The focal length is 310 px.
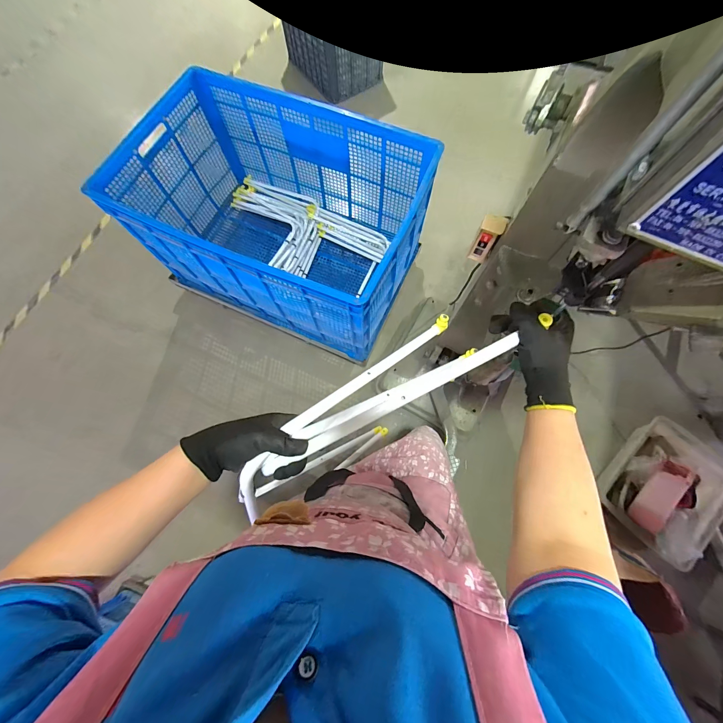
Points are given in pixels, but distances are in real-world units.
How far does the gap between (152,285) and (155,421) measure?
0.65m

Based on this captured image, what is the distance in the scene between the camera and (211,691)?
150 millimetres

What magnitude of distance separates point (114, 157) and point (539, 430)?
1.42m

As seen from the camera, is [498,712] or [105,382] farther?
[105,382]

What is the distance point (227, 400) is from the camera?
4.664 ft

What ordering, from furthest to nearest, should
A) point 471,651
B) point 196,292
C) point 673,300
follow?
point 196,292, point 673,300, point 471,651

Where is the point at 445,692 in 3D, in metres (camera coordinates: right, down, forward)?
(0.041, 0.162, 0.150)

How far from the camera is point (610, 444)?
1.38 m

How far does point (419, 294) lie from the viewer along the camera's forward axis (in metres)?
1.66

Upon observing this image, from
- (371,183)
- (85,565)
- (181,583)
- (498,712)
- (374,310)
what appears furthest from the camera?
(371,183)

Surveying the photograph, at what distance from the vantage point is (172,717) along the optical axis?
0.14 meters

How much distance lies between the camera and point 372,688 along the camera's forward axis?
0.15 metres

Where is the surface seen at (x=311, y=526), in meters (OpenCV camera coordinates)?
(-0.042, 0.138, 0.256)

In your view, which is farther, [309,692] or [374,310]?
[374,310]

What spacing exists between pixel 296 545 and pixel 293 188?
1.68m

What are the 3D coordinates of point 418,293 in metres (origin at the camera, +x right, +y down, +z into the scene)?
(0.310, -0.366, 1.655)

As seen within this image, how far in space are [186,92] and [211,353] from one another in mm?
1012

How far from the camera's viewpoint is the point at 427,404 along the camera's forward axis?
4.243 ft

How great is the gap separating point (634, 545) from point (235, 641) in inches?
62.52

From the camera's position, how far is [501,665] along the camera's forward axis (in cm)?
16.2

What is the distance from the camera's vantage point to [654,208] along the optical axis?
178mm

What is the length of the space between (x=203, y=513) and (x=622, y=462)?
1564 millimetres
